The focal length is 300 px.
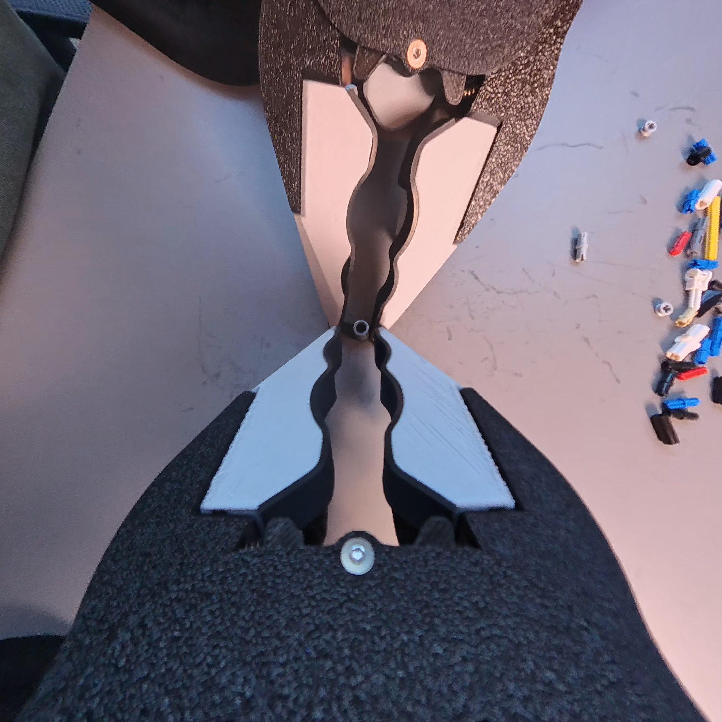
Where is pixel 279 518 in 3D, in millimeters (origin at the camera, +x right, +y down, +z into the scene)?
(-16, 31, 60)

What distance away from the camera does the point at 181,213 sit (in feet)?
0.575

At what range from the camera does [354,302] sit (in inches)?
6.86

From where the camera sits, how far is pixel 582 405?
6.81 inches

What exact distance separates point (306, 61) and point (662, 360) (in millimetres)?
229

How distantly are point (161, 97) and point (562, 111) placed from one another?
0.245 metres

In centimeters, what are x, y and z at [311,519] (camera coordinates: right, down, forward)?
(-1.2, 3.9, 7.5)

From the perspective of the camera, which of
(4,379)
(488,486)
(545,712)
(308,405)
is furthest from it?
(4,379)

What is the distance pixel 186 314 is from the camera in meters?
0.170

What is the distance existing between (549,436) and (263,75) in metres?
0.205

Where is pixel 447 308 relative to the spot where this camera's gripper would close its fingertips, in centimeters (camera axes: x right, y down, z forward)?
(5.0, -1.6, 2.3)

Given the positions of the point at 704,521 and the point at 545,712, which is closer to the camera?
the point at 545,712

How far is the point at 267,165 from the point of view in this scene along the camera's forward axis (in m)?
0.180

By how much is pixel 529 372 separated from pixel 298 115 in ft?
0.539

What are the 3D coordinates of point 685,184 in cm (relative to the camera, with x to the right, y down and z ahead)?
(20.0, -10.9, 18.7)

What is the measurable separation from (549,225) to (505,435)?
0.532ft

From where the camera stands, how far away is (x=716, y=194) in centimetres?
18.1

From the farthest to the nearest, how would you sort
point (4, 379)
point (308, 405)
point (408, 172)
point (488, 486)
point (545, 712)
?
1. point (4, 379)
2. point (408, 172)
3. point (308, 405)
4. point (488, 486)
5. point (545, 712)

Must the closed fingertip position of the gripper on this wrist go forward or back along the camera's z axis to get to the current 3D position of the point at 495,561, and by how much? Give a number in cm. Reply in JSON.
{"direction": "back", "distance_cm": 10.1}

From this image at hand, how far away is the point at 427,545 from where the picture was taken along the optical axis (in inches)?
2.22

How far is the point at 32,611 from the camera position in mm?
153

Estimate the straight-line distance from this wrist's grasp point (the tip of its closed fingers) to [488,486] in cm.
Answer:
9.9

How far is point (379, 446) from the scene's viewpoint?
167 millimetres

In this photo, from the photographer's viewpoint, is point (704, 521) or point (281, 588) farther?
point (704, 521)

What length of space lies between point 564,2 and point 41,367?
0.877 feet

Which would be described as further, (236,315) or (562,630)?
(236,315)

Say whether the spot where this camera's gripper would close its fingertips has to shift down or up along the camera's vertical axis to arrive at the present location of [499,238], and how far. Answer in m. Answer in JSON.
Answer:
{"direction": "up", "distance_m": 0.059}
